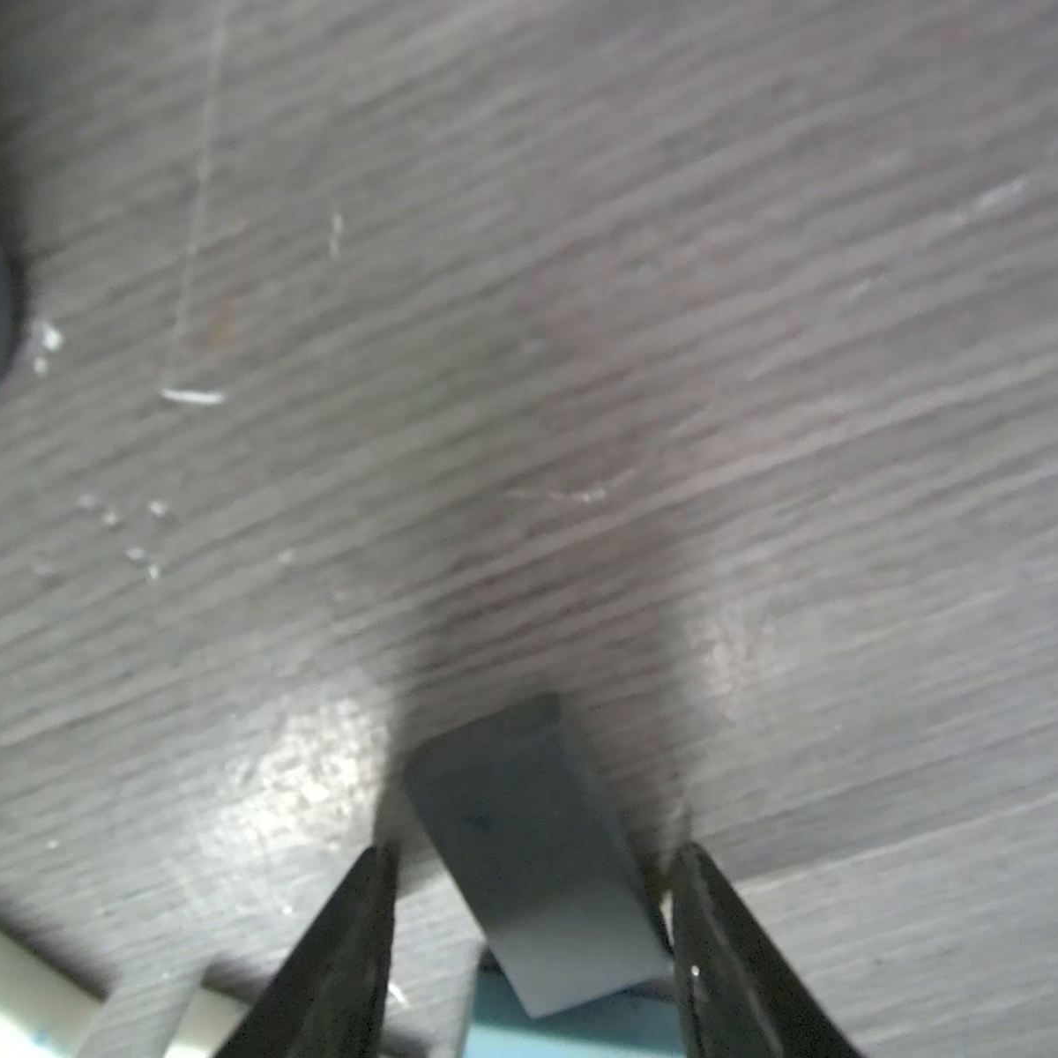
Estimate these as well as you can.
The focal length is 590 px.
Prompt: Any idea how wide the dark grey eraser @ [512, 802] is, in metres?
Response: I'd say 0.025 metres.

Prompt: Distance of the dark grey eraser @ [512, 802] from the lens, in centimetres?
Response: 8.5 centimetres.

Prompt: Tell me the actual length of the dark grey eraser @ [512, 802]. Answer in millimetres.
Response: Around 46 millimetres, longest side.

